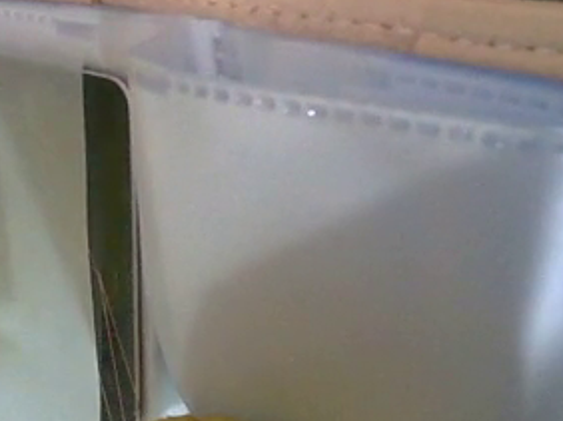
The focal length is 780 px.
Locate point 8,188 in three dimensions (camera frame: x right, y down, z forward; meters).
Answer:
(-0.040, -0.003, 0.111)

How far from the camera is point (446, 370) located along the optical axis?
7.1 centimetres

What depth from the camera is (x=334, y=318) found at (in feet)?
0.252

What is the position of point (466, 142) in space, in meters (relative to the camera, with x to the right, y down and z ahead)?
(0.015, -0.006, 0.064)

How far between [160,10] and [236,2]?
1.2cm

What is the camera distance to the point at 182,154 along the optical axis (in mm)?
83

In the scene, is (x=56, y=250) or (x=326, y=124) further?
(x=56, y=250)

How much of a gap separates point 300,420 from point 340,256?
2.1 centimetres

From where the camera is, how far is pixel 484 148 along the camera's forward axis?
0.063 meters

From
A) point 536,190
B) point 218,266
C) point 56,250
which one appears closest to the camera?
point 536,190

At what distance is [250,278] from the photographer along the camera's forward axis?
0.268 ft

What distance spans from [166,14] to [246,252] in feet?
0.091

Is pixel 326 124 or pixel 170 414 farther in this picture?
pixel 170 414

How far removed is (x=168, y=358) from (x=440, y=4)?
53 mm

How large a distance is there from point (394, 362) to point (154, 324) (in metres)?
0.032

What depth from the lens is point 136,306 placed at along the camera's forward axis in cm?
9.6

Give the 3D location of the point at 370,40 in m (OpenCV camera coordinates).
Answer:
(0.008, -0.015, 0.069)

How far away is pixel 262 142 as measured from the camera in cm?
7.6

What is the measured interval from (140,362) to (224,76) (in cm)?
4.0

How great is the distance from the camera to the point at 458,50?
0.210 ft

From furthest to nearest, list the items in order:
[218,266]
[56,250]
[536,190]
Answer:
[56,250] → [218,266] → [536,190]

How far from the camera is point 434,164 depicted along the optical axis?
6.6cm

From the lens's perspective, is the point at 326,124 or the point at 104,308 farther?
the point at 104,308
